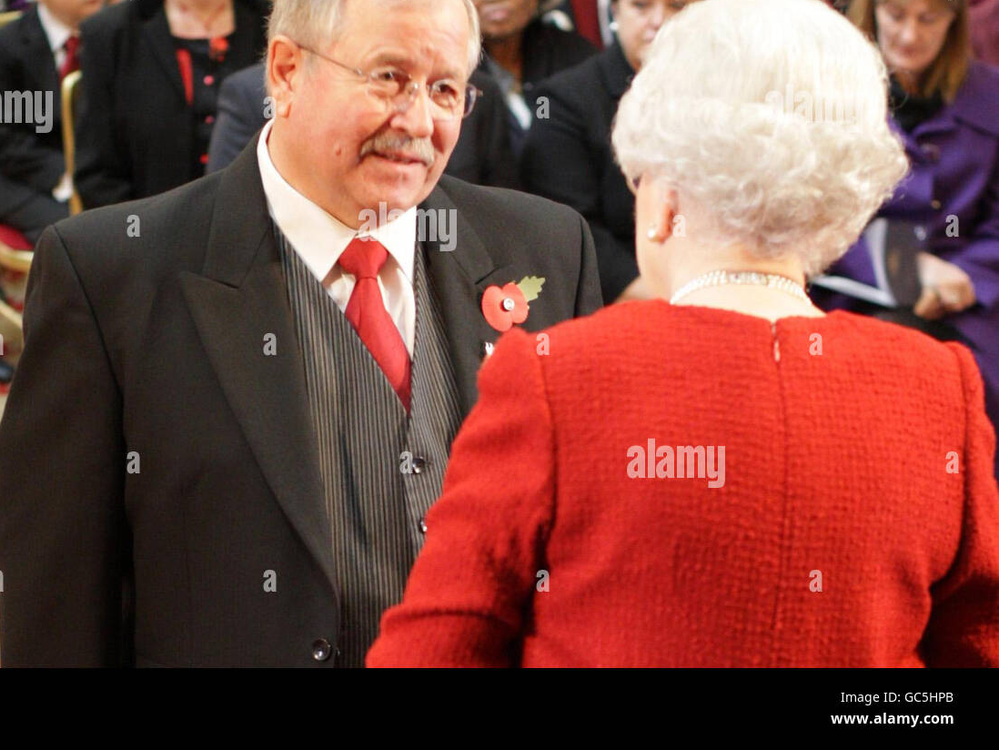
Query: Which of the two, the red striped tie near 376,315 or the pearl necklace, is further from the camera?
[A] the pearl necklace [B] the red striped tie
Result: [B]
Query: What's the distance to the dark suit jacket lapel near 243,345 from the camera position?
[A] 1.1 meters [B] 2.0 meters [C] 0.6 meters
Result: [B]
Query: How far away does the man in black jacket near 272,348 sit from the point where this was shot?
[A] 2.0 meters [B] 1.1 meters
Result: [A]
